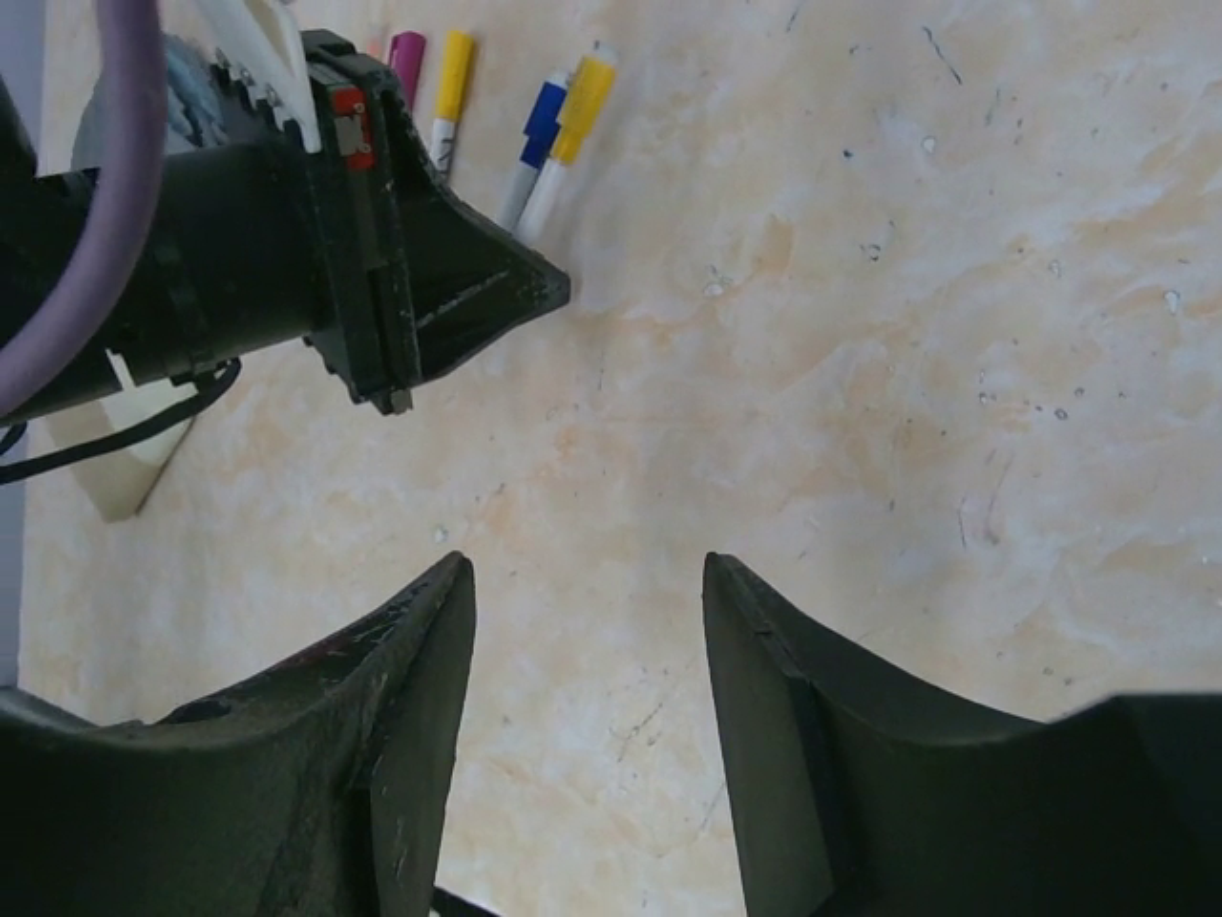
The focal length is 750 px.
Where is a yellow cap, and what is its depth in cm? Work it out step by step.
Pixel: (596, 71)
Endpoints: (557, 159), (608, 48)
Size in the image = √((608 - 557)² + (159 - 48)²) = 122 px
Physical size ≈ 4.9 cm
Depth = focal length · physical size / size in the image = 750 · 4.9 / 122 = 30.1 cm
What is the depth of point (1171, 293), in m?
0.199
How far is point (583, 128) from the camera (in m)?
0.304
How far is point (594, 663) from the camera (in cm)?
30.1
